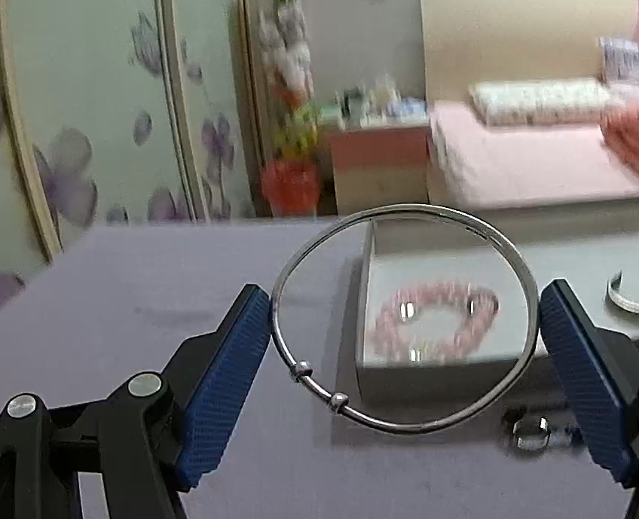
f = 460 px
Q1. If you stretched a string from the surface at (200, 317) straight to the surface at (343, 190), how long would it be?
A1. around 1.803 m

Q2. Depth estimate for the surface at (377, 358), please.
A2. around 0.304 m

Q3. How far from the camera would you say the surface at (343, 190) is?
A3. around 2.127 m

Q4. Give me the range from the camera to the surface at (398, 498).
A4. around 0.212 m

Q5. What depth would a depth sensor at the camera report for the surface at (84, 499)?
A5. around 0.220 m

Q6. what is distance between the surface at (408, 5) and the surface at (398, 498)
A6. around 2.235 m

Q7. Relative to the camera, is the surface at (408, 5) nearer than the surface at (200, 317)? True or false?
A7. false

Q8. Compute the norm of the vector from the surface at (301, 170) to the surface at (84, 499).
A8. around 1.961 m

